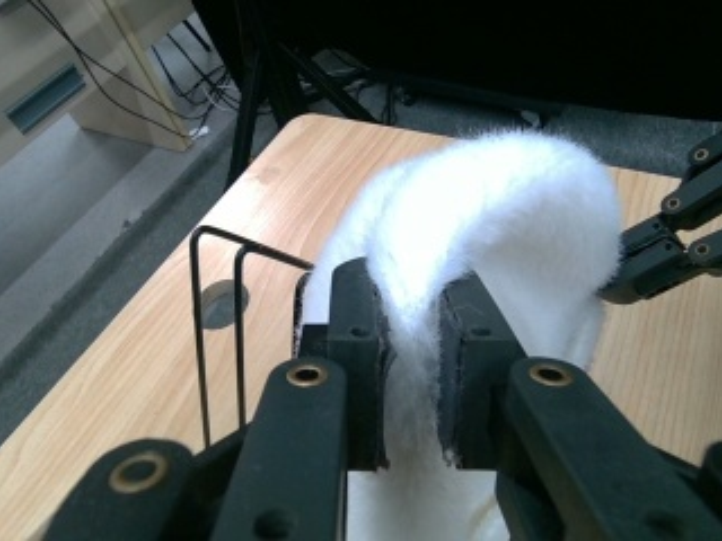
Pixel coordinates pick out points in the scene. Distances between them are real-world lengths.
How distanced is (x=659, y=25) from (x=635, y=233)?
1.061 m

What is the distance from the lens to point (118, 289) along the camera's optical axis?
1.281 meters

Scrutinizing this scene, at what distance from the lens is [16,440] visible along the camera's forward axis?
0.362 meters

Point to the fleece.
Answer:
(502,237)

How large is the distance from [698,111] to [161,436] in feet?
4.168

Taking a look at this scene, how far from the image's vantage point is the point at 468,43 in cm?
128.0

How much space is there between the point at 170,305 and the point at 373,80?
1331 mm

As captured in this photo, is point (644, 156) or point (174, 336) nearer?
point (174, 336)

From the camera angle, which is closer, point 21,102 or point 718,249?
point 718,249

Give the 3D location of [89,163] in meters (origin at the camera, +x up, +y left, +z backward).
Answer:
(0.369, 0.935, -1.655)

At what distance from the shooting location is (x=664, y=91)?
3.655 ft

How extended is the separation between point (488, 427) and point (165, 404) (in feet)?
1.085

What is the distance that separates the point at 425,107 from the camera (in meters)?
1.527

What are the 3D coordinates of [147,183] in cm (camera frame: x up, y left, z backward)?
(27.4, 67.3, -152.6)

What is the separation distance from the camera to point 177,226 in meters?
1.384

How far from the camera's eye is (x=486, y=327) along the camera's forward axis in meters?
0.081

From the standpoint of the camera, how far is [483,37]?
4.067 feet
